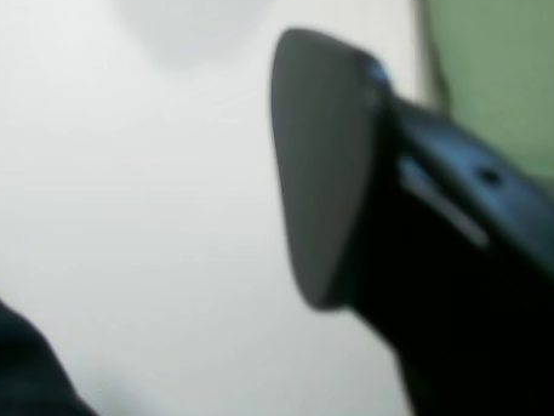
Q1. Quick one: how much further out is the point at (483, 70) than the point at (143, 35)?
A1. ~10.8 cm

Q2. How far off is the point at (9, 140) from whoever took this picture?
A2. ~18.6 cm

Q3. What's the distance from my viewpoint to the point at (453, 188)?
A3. ~7.6 cm

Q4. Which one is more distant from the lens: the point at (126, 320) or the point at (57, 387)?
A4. the point at (126, 320)

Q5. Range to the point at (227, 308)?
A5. ~22.5 cm

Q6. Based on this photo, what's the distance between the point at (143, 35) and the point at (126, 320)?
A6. ~9.6 cm

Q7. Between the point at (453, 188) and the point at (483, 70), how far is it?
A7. ~27.2 cm

